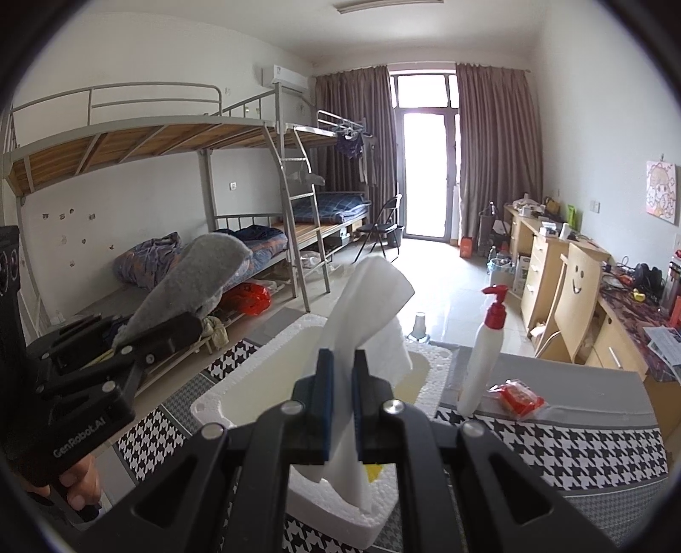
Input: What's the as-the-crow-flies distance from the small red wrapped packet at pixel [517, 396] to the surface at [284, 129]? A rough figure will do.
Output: Somewhere around 207 centimeters.
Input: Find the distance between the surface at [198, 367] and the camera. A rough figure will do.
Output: I'd estimate 141 centimeters.
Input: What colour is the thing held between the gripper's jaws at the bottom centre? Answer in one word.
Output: White
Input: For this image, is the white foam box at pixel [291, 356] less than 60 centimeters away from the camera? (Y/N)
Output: Y
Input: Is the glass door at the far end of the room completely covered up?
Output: No, the door is uncovered and bright light is coming through it.
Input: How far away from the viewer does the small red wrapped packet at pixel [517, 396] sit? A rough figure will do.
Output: Somewhere near 30 centimeters.
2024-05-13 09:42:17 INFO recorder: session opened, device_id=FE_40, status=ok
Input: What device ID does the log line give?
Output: FE_40
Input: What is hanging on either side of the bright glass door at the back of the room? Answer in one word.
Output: Curtains
